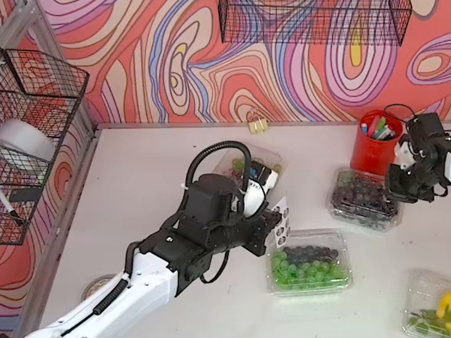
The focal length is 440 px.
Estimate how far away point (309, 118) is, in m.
1.264
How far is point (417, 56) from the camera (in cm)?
110.8
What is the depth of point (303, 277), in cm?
88.5
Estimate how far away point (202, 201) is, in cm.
60.8
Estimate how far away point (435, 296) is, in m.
0.914
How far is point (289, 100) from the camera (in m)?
1.214
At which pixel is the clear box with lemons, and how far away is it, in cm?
(436, 312), 84.9 cm
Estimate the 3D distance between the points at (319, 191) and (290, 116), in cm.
27.9
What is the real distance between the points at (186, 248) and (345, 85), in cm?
72.9
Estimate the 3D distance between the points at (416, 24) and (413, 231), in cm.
49.1
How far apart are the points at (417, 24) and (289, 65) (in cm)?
32.2
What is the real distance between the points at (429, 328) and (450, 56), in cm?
67.0
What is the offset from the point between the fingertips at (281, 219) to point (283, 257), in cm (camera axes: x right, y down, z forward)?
0.4, 9.5, 12.0
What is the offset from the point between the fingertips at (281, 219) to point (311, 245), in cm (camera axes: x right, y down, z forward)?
6.8, 7.6, 15.2
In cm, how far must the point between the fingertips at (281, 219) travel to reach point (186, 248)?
23.4
